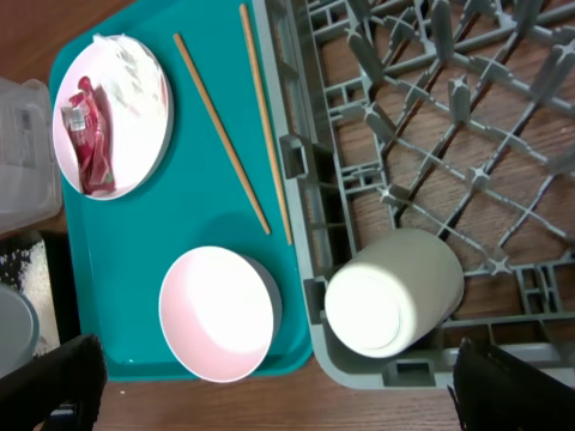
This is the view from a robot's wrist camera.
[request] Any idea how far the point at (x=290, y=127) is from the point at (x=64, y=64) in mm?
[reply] 383
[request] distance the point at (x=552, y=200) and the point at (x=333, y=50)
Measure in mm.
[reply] 212
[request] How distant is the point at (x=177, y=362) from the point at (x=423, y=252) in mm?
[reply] 297
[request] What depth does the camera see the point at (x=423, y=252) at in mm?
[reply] 253
